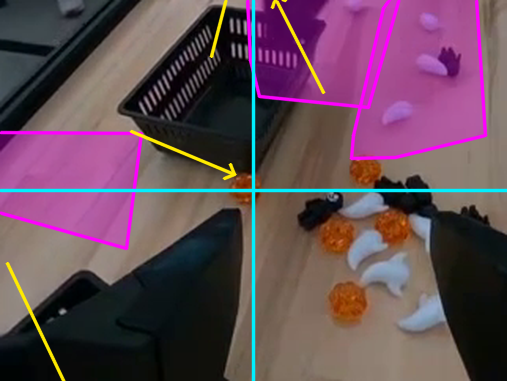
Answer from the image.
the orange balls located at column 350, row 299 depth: 0.308 m
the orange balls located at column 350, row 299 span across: 0.024 m
